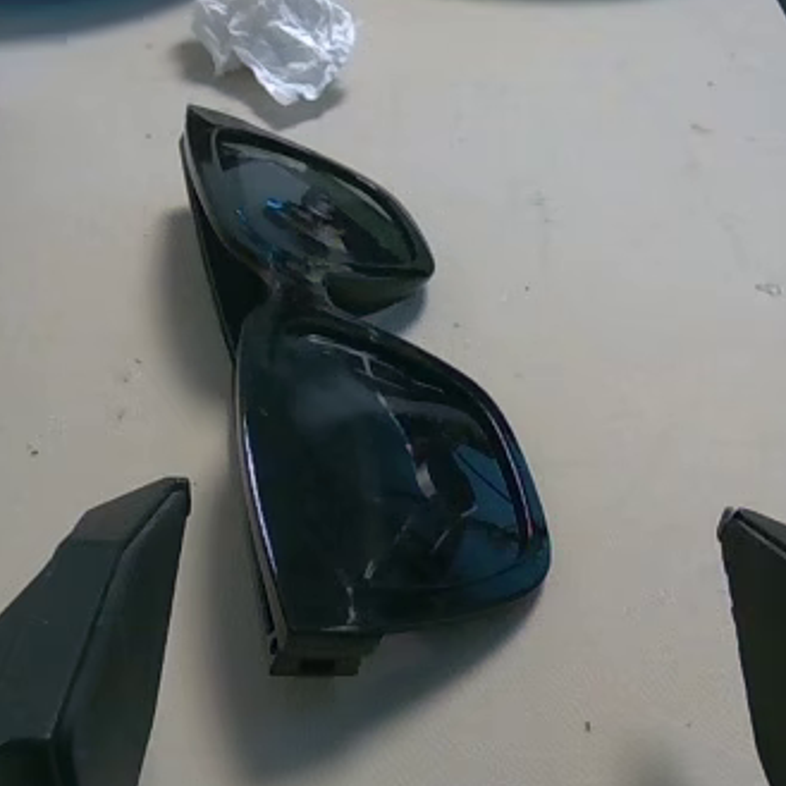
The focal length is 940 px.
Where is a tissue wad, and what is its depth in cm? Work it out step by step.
Pixel: (268, 13)
Opposite edges: (194, 10), (353, 42)
Apparent size = √((353 - 194)² + (42 - 10)²) = 162 px
Actual size ≈ 4.7 cm
Distance = focal length · actual size / apparent size = 940 · 4.7 / 162 = 27.3 cm
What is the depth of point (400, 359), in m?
0.175
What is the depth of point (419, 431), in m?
0.165
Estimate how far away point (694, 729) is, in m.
0.142
